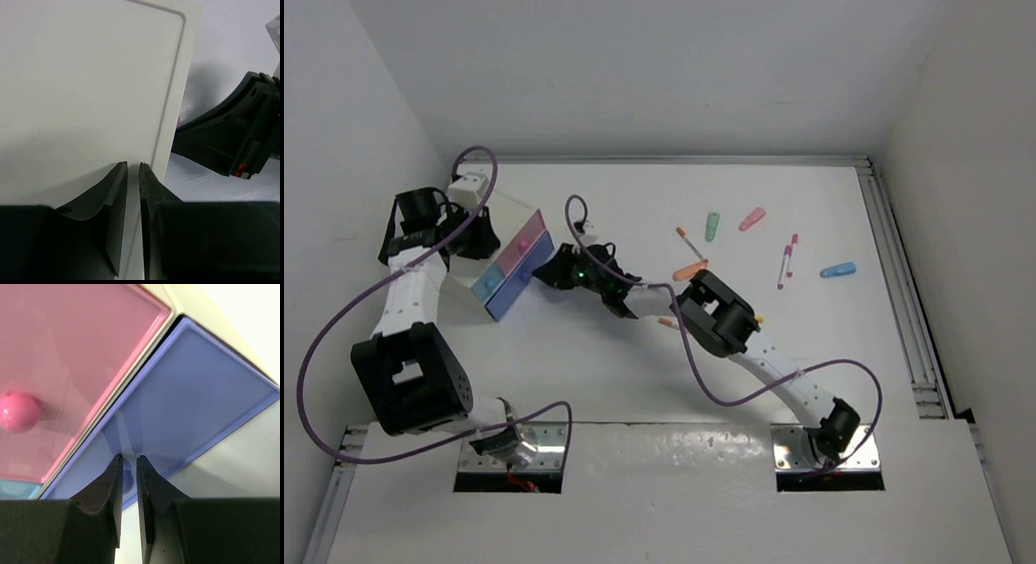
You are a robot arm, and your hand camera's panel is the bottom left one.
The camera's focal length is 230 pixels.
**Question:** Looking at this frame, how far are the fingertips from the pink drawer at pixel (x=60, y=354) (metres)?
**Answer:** 0.081

